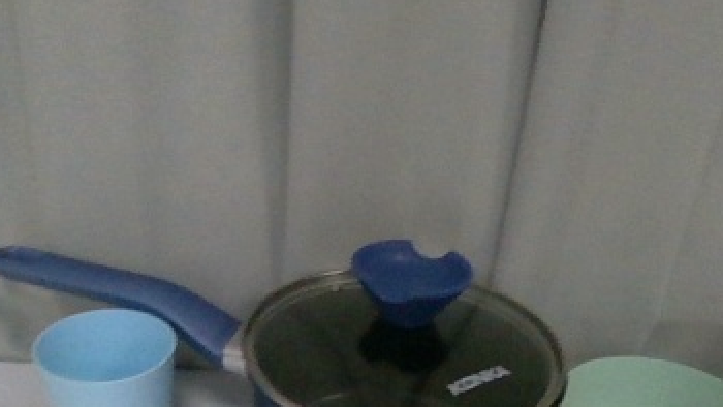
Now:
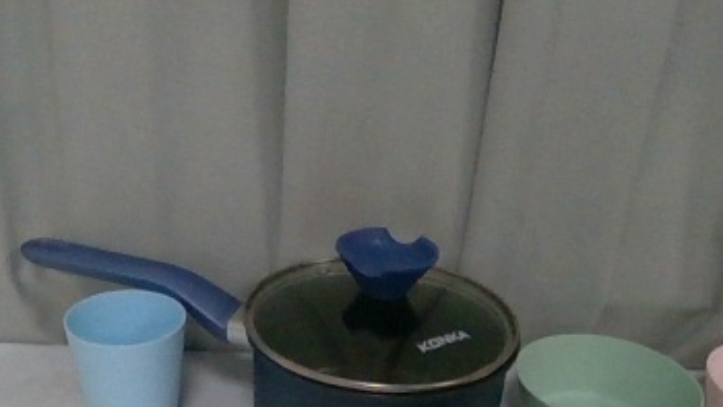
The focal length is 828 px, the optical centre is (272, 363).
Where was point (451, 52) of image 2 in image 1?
[489, 32]
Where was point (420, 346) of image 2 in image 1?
[451, 386]
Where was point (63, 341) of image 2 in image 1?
[37, 366]
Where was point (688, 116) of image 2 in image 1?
out of view
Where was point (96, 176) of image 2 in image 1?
[71, 177]
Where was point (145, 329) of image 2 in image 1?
[129, 359]
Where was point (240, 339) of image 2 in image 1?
[238, 369]
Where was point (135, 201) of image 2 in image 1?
[117, 206]
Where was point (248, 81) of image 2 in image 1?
[248, 66]
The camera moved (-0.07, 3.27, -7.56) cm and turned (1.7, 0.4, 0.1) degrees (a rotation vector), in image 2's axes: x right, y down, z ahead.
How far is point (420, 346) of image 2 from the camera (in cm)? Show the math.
Same point in image 1: (451, 386)
Lens distortion: small
With the camera's turn undone = (451, 386) rotated by (-1.7, -0.4, -0.1) degrees = (445, 410)
Shift in y = 410 - 346 = 64 px
Pixels from centre = 410 - 363 = 47 px
Depth = (focal length · move down - pixels from centre · move ahead) / shift = (828 · 3.27 - 47 · (-7.56)) / 64 = (2707.56 - (-355.32)) / 64 = 3062.88 / 64 = 47.9 cm
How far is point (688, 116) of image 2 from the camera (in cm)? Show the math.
Same point in image 1: out of view, so can't triangulate
Depth by eye ≈ 53.2 cm
